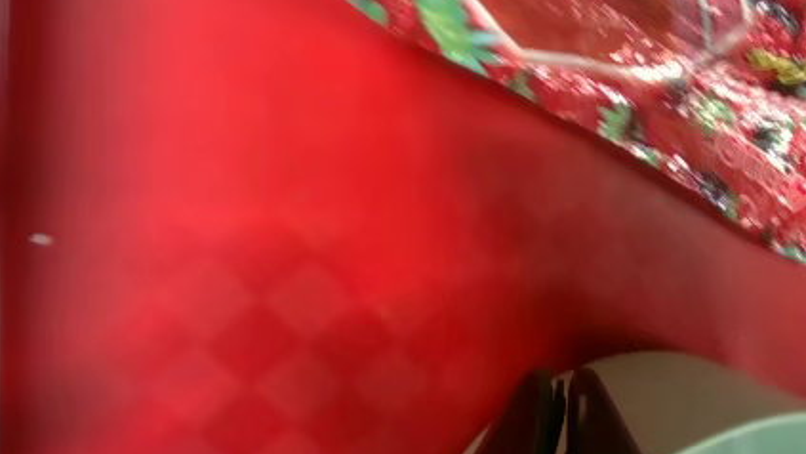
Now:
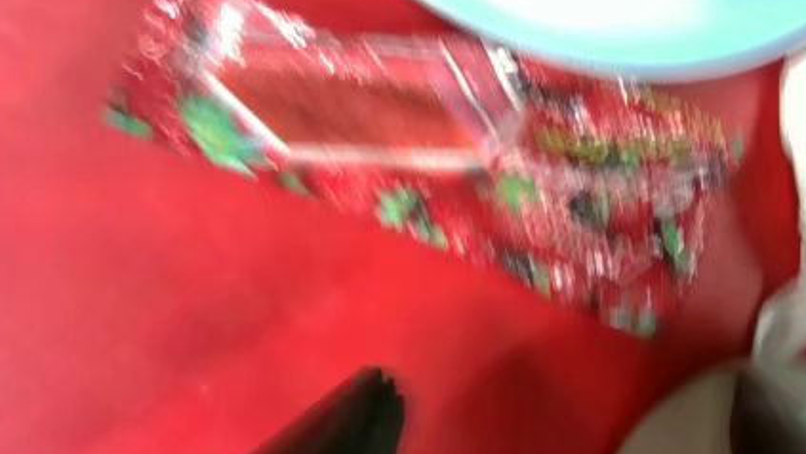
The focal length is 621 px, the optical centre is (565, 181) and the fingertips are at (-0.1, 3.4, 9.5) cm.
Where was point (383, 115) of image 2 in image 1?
[608, 20]
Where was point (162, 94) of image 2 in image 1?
out of view
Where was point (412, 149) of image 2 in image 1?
[632, 59]
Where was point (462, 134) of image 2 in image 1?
[678, 47]
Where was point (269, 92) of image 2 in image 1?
out of view
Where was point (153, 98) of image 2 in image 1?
out of view
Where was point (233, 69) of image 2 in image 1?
out of view
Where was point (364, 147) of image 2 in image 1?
[587, 53]
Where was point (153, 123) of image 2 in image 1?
[387, 5]
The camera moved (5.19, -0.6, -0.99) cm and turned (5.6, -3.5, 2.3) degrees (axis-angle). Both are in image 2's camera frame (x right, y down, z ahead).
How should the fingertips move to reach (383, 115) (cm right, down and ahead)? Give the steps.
In image 1: (608, 20)
Lens distortion: small
Corrected for the turn = (608, 20) rotated by (-5.6, 3.5, -2.3) degrees = (640, 80)
Parallax in x = 640 - 383 = 257 px
Pixels from centre = 640 - 565 = 75 px
Depth = (focal length * move right - pixels from centre * move ahead) / parallax = (621 * 5.19 - 75 * (-0.99)) / 257 = (3222.99 - (-74.25)) / 257 = 3297.24 / 257 = 12.8 cm
Right of the camera = (x - centre x) * depth / focal length = (383 - 565) * 12.8 / 621 = -3.8 cm
Down from the camera = (y - centre y) * depth / focal length = (115 - 181) * 12.8 / 621 = -1.4 cm
From the fingertips = (right, down, depth) - fingertips = (-3.8, -1.4, 12.8) - (-0.1, 3.4, 9.5) = (-3.7, -4.8, 3.3) cm
Would closing now pinch that exact spot? no
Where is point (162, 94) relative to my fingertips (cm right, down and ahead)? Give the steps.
In image 1: out of view, so can't triangulate
Depth by eye ≈ 11.2 cm
Right of the camera = (x - centre x) * depth / focal length = (162 - 565) * 11.2 / 621 = -7.3 cm
Down from the camera = (y - centre y) * depth / focal length = (94 - 181) * 11.2 / 621 = -1.6 cm
From the fingertips = (right, down, depth) - fingertips = (-7.3, -1.6, 11.2) - (-0.1, 3.4, 9.5) = (-7.2, -5.0, 1.7) cm
Would closing now pinch that exact spot? no
